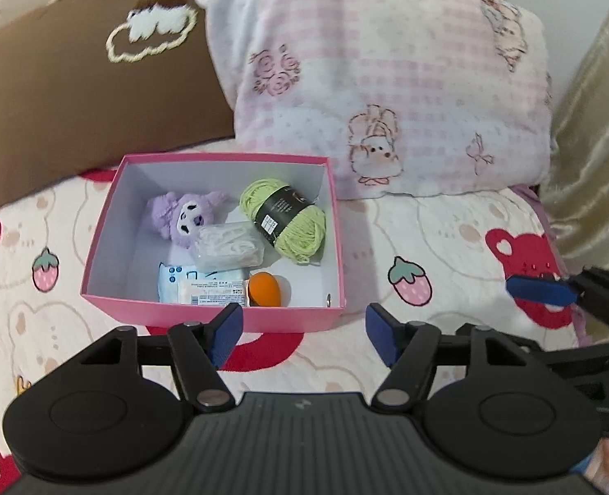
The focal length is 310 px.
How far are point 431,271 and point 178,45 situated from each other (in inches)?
20.48

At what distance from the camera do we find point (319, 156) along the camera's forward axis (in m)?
0.389

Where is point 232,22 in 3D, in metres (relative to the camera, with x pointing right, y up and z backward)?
(-0.100, 0.312, -0.333)

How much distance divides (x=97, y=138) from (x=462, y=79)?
0.622 metres

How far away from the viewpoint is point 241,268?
405mm

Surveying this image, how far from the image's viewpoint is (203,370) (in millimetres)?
72

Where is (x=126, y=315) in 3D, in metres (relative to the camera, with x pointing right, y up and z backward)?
(-0.217, -0.085, -0.322)

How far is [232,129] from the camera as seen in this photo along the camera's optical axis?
49.3 centimetres

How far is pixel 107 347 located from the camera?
78 millimetres

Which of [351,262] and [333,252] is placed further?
[351,262]

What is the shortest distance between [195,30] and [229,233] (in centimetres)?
31.1

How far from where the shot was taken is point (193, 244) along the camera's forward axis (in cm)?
39.1

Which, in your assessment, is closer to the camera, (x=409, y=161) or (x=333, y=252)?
(x=333, y=252)

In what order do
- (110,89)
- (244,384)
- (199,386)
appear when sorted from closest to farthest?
(199,386) → (244,384) → (110,89)

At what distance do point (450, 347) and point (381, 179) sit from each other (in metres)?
0.419

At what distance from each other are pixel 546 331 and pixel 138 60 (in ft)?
2.655

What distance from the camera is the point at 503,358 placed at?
7.5 cm

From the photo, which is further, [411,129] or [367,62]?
[411,129]

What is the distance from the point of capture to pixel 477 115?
1.442 ft

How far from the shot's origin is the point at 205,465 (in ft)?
0.136

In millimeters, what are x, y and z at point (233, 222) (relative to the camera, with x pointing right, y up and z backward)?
(-107, 38, -451)

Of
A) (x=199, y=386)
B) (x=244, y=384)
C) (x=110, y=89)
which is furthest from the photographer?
(x=110, y=89)

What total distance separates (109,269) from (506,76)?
69.7 centimetres
